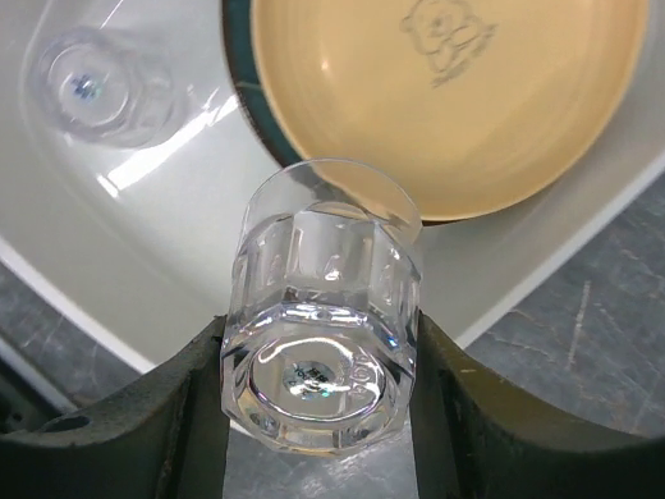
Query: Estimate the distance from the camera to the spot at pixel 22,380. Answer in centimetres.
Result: 32.6 cm, roughly.
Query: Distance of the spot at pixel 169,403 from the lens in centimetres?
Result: About 8.5 cm from the camera.
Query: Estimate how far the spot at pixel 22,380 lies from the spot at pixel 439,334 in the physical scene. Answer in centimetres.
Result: Approximately 31.3 cm.
